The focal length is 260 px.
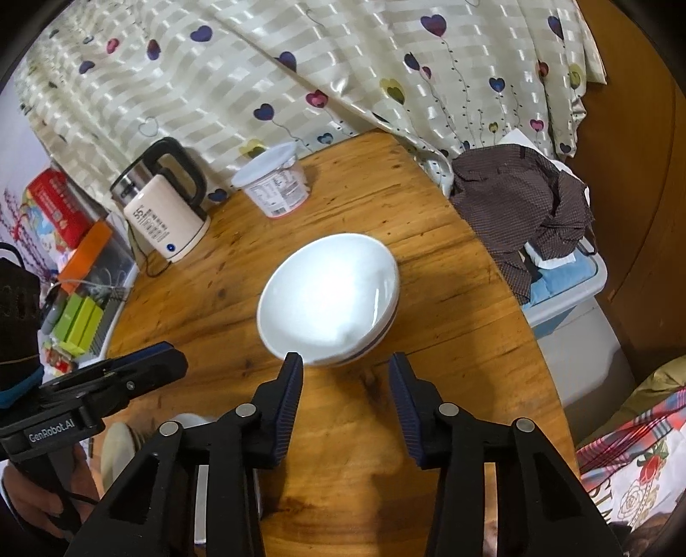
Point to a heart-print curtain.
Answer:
(300, 64)

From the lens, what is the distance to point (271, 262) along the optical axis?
34.4 cm

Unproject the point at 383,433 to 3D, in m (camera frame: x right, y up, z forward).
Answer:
(0.030, -0.104, 0.170)

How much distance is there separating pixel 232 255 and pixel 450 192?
50.7 centimetres

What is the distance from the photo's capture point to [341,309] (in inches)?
8.50

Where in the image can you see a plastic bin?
(601,276)

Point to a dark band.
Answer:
(386, 329)

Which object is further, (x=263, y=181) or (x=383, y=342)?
(x=263, y=181)

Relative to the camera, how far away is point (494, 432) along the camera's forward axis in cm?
6.6

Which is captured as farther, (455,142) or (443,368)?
(455,142)

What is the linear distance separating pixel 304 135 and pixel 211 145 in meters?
0.223

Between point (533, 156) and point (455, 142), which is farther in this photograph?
point (455, 142)

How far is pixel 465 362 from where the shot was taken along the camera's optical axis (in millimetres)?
176

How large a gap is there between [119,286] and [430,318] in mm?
906

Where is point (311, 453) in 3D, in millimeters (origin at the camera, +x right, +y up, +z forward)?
(-25, -129, 179)

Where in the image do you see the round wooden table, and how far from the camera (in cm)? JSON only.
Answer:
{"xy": [429, 326], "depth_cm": 20.5}

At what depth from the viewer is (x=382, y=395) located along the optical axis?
0.188 m

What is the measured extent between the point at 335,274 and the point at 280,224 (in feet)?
0.701

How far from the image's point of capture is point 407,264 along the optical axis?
252 mm

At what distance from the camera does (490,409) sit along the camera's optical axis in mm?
148

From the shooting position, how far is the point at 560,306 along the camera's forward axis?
44.6 centimetres
